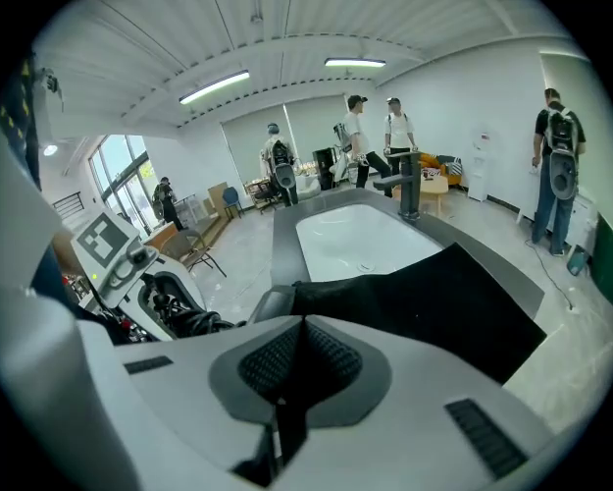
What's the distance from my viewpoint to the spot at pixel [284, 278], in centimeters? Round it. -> Close to 32cm.
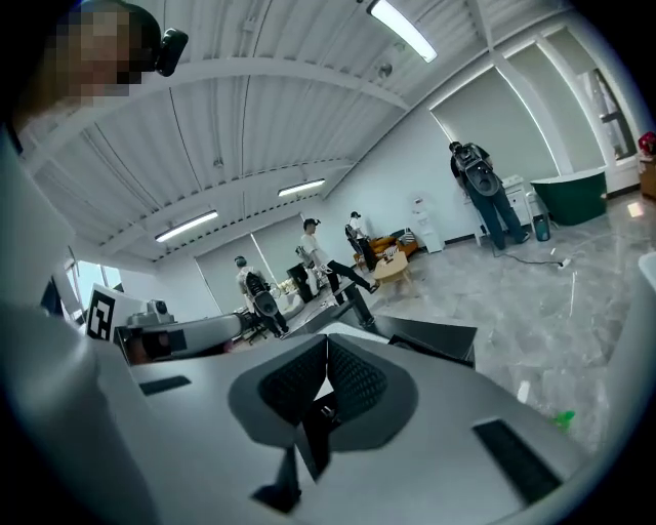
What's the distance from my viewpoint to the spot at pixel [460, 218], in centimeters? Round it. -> Close to 240cm.
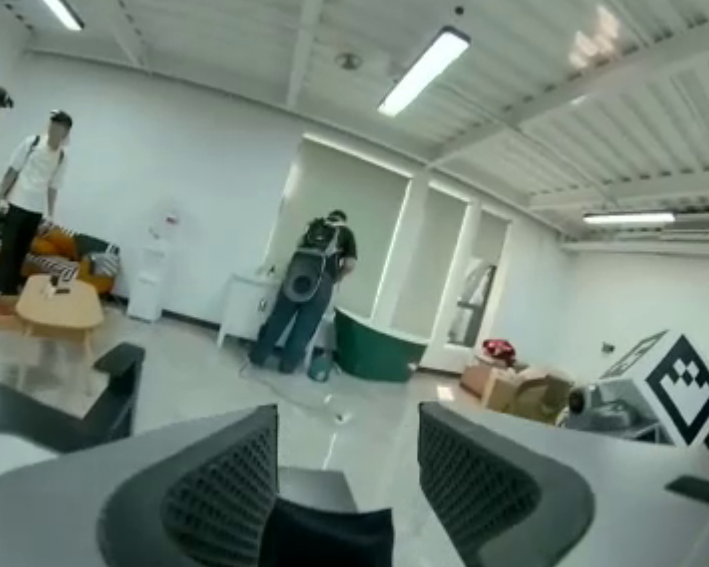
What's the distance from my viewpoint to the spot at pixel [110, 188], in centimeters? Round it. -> Close to 276cm.
